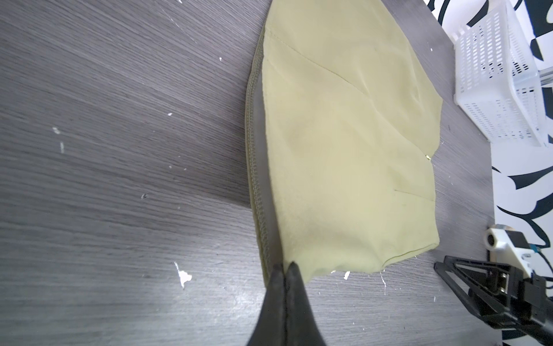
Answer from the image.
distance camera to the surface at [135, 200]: 6 inches
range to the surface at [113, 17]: 6 inches
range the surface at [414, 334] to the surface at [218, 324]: 12 inches
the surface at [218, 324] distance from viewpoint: 7 inches
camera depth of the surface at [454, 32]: 22 inches
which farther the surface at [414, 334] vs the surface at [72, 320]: The surface at [414, 334]
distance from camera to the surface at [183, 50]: 7 inches
